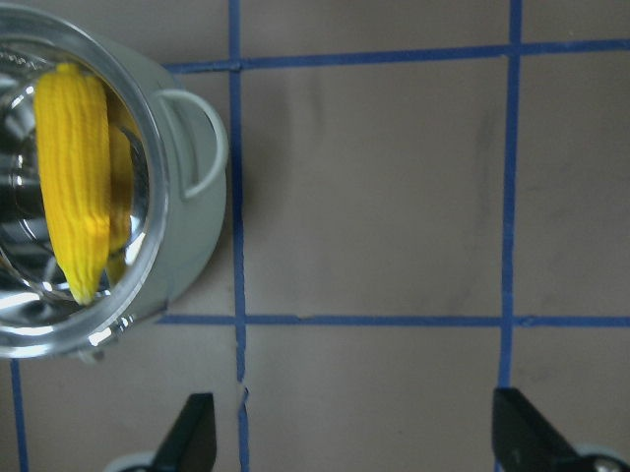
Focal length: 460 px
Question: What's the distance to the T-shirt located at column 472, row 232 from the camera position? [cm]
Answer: I can't see the T-shirt here.

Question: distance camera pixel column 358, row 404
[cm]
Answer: 43.3cm

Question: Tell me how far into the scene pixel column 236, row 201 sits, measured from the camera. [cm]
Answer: 42.3cm

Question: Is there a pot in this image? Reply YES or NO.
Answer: YES

